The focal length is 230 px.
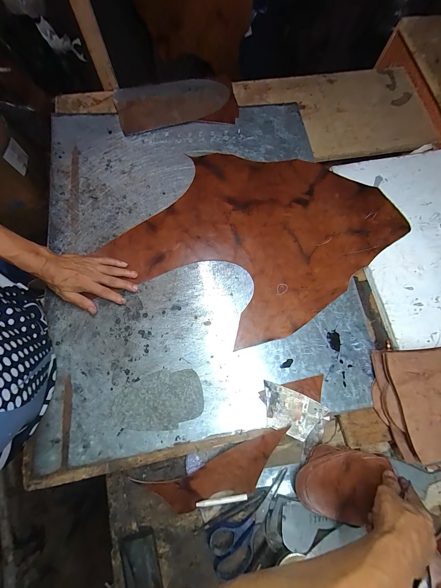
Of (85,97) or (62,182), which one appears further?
(85,97)

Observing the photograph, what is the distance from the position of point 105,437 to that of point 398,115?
1017mm

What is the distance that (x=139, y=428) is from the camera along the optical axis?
1.282 ft

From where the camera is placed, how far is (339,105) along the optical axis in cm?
60.8

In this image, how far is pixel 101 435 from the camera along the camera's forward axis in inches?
15.05

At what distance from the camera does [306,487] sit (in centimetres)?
39.2

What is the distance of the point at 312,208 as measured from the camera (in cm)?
53.0

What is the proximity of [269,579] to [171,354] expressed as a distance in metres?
0.302

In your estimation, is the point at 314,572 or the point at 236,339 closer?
the point at 314,572

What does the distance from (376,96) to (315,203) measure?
1.269ft

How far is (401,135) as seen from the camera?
0.594 metres

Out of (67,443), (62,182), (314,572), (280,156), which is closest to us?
(314,572)

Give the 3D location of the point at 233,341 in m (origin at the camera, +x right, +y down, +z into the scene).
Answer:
(0.026, 0.093, 0.451)

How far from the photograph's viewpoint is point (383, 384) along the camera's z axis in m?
0.422

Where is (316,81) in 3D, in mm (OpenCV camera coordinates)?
(266, -593, 639)

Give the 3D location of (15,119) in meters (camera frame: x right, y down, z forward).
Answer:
(-1.000, -0.854, 1.120)

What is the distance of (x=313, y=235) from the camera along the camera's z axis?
0.511 metres

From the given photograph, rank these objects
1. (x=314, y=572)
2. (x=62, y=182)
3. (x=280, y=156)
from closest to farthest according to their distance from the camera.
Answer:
(x=314, y=572) → (x=62, y=182) → (x=280, y=156)

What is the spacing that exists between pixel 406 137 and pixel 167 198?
0.633m

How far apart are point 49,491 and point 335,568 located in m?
1.580

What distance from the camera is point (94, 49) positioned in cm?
51.9

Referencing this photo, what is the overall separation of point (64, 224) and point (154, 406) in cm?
42.0
